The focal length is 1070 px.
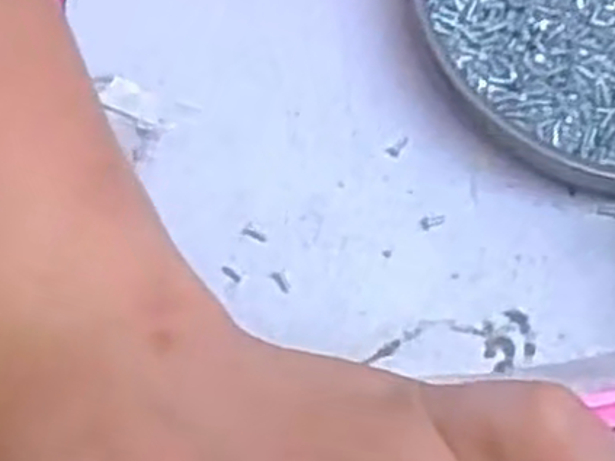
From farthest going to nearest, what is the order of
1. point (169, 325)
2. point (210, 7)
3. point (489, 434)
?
point (210, 7) → point (169, 325) → point (489, 434)

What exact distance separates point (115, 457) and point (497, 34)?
179 mm

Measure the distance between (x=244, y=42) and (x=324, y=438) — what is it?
163 millimetres

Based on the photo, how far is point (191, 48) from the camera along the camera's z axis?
0.33 meters

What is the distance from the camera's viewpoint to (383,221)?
30.6 cm

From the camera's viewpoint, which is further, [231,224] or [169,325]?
[231,224]

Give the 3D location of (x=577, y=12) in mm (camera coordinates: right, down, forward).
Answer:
(82, -66, 317)

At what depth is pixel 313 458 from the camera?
19.3cm

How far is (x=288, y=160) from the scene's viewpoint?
0.31 m

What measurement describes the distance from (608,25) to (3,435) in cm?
20.7

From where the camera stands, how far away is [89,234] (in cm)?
22.0

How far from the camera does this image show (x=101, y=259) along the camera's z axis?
0.715 ft

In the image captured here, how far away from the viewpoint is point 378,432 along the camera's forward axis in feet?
0.65

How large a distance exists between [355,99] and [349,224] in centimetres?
3.9

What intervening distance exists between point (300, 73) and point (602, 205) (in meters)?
0.10

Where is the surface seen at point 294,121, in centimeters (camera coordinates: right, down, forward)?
(-0.4, -3.2, 31.7)

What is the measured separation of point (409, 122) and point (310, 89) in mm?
32

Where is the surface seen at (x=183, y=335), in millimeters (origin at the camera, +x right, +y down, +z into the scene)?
(-24, 21, 216)

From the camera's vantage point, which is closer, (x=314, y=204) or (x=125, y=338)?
(x=125, y=338)

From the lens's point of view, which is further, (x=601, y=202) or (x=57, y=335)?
(x=601, y=202)

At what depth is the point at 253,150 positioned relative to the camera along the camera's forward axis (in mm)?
315

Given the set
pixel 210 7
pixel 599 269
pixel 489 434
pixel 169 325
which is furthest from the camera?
pixel 210 7

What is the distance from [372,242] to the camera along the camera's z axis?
0.30 m
